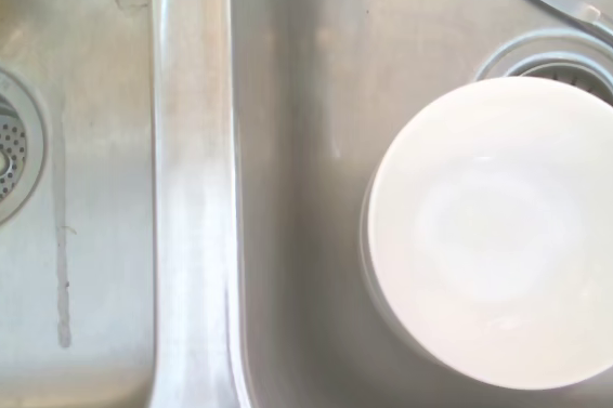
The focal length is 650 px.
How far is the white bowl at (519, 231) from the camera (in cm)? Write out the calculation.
True span ≈ 14.9 cm
Opposite edges: (523, 77), (523, 389)
Span in the image = 389 − 77 = 312 px
Depth = focal length × true span ÷ span in the image = 650 × 14.9 ÷ 312 = 31.0 cm
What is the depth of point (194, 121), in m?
0.226
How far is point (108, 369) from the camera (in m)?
0.401
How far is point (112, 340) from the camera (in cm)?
40.2
